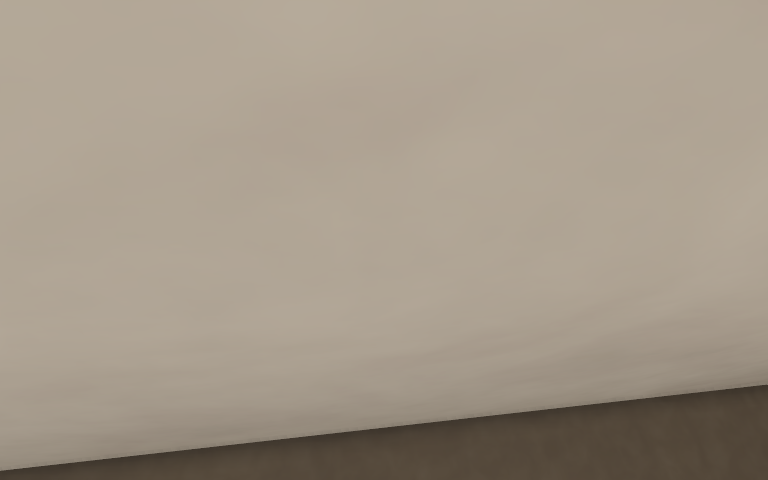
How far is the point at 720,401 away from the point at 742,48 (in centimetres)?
130.4

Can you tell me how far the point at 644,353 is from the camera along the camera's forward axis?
698 mm

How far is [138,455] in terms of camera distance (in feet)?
3.165

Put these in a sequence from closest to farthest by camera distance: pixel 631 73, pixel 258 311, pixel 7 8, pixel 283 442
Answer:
pixel 7 8
pixel 631 73
pixel 258 311
pixel 283 442

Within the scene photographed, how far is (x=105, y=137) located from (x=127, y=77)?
3.4 cm

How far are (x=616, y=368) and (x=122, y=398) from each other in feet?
2.217

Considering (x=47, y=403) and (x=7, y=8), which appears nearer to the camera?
(x=7, y=8)

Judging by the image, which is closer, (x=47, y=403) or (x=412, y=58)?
(x=412, y=58)

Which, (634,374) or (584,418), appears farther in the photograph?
(584,418)

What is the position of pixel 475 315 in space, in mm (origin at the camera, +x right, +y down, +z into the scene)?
(80, 66, 445)

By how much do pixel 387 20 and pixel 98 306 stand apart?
0.892 feet

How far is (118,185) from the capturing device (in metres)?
0.217

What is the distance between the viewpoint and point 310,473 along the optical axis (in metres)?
0.998

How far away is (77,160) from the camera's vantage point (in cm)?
19.9

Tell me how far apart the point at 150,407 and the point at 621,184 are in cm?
57.6

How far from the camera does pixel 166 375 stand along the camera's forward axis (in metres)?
0.492

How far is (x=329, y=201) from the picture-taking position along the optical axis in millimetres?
249

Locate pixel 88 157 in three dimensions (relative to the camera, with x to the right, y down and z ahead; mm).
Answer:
(-115, -32, 198)

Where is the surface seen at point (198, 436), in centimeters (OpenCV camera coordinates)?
(-31.1, 32.9, 85.4)

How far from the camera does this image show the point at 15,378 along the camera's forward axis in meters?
0.440

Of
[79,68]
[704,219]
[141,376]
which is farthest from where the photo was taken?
[141,376]

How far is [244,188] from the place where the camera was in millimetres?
230

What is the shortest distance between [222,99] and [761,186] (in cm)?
29.7
